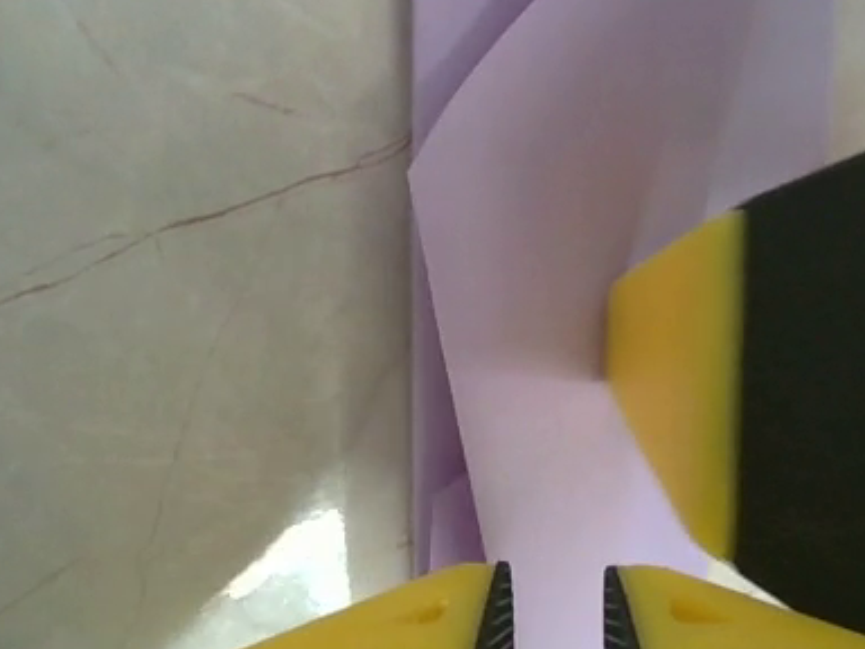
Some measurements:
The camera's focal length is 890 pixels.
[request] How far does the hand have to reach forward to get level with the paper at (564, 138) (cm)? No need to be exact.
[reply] Roughly 5 cm.
